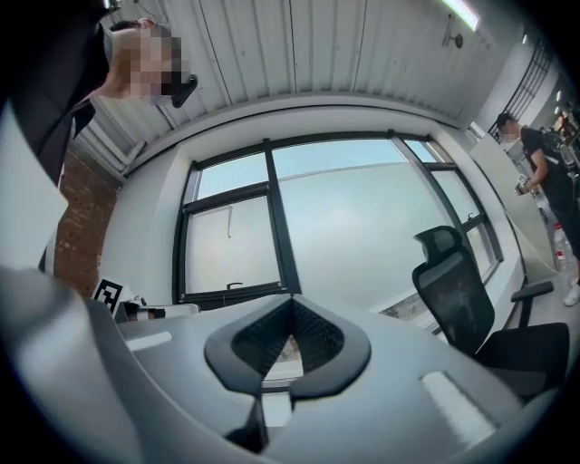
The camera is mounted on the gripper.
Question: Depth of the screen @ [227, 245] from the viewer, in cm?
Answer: approximately 99.2 centimetres

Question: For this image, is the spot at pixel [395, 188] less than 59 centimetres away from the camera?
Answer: no

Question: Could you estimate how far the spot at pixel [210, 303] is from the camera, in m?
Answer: approximately 0.769 metres

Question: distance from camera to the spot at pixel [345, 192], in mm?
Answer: approximately 1103 millimetres

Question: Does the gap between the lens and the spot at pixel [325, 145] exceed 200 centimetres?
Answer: no

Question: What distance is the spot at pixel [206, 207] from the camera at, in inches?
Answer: approximately 41.8 inches

